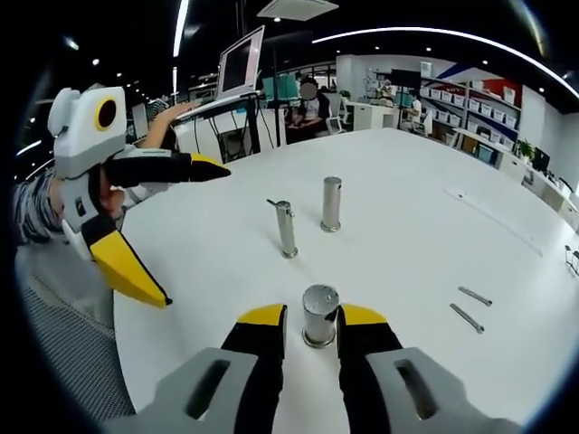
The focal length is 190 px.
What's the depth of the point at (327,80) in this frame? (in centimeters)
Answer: 450.0 cm
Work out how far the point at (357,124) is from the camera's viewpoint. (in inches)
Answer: 117.9 in
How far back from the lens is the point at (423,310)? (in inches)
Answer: 5.3 in
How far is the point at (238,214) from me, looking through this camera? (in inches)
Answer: 10.5 in
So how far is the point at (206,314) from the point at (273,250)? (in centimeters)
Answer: 9.9 cm
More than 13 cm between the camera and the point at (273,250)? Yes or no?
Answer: yes
